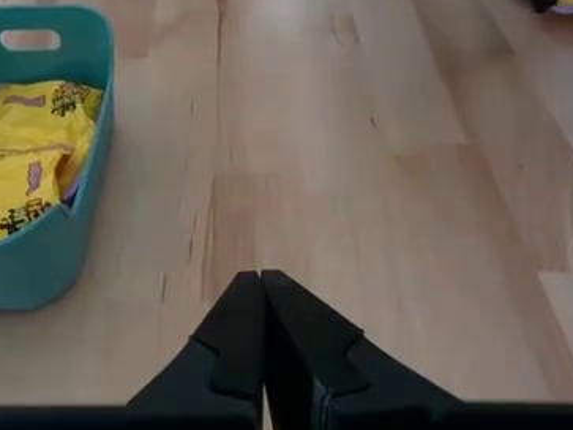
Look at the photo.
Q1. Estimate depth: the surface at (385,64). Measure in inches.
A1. 12.9 inches.

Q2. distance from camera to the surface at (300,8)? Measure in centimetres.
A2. 36.3 centimetres.

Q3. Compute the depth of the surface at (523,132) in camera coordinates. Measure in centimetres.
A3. 29.4 centimetres.

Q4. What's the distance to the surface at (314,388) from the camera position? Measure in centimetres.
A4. 6.6 centimetres.

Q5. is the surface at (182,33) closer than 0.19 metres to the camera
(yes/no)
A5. No.

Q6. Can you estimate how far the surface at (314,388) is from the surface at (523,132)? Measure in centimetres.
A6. 26.6 centimetres.

